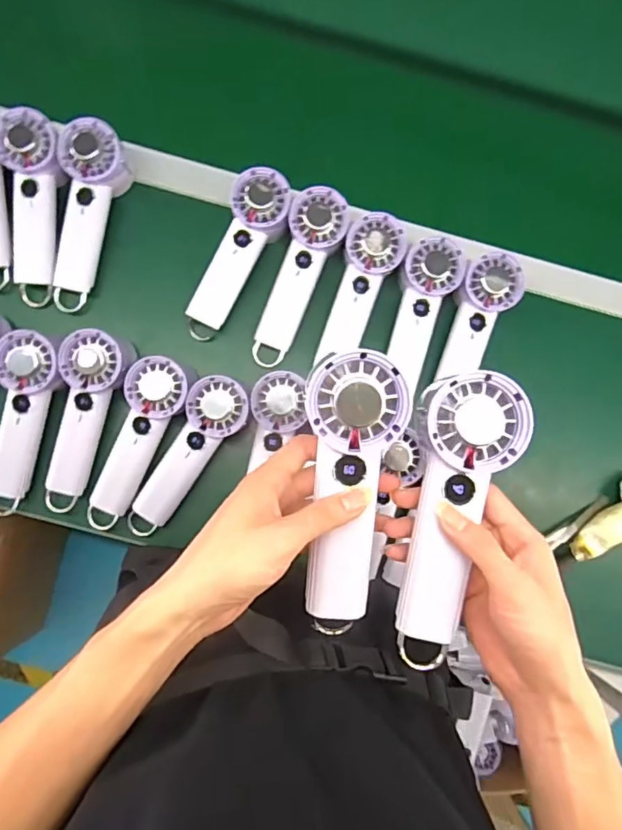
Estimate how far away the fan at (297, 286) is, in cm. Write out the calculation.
Endpoints: (323, 186), (271, 369)
True size: about 21.0 cm
Size in the image = sqrt((323 - 271)^2 + (369 - 186)^2) = 190 px
Focal length: about 550 px
Distance from the camera = focal length * true size / size in the image = 550 * 21.0 / 190 = 60.8 cm
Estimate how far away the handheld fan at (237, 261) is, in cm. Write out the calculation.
Endpoints: (273, 168), (207, 342)
True size: about 20.5 cm
Size in the image = sqrt((273 - 207)^2 + (342 - 168)^2) = 186 px
Distance from the camera = focal length * true size / size in the image = 550 * 20.5 / 186 = 60.6 cm
